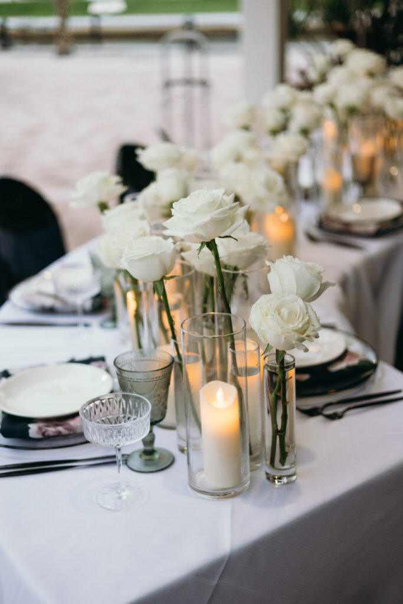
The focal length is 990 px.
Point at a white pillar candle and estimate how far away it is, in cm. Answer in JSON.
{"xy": [220, 434], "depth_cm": 131.3}
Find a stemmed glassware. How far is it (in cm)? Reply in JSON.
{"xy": [156, 389], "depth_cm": 136.7}
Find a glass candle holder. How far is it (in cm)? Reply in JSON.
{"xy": [216, 405], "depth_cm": 131.2}
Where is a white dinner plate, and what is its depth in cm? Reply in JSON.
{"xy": [38, 295], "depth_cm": 208.3}
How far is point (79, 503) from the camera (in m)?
1.350
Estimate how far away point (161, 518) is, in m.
1.311
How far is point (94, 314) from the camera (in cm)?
201.9
